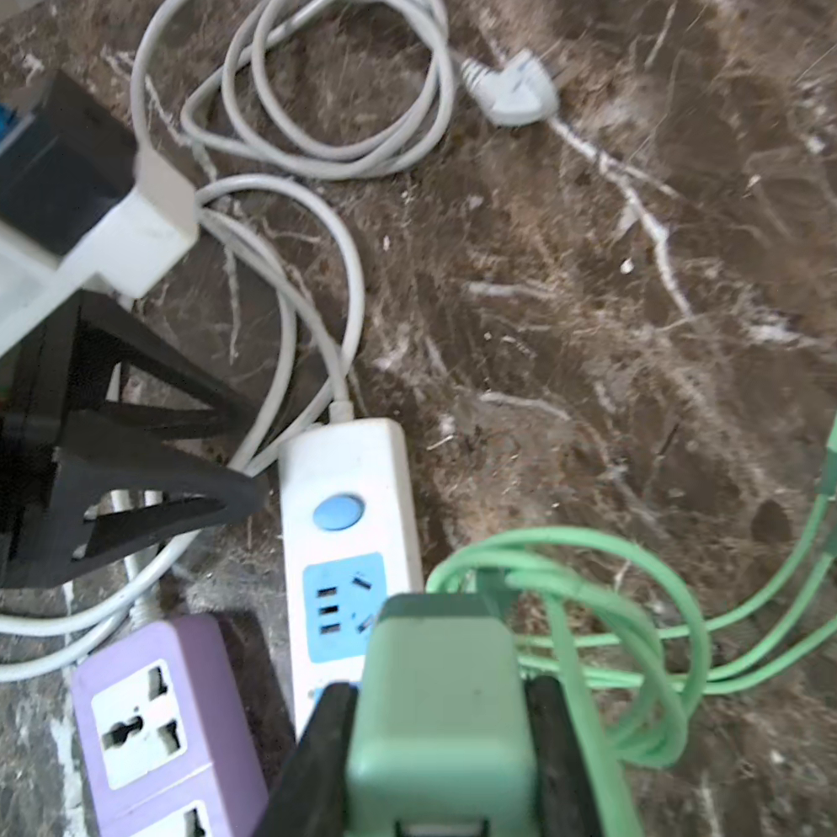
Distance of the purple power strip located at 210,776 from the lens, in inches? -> 8.3 inches
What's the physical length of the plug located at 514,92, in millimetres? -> 42 millimetres
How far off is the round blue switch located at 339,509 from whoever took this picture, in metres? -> 0.228 metres
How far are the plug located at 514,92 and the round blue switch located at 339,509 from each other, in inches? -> 8.1 inches
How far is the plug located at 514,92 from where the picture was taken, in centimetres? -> 28.2 centimetres
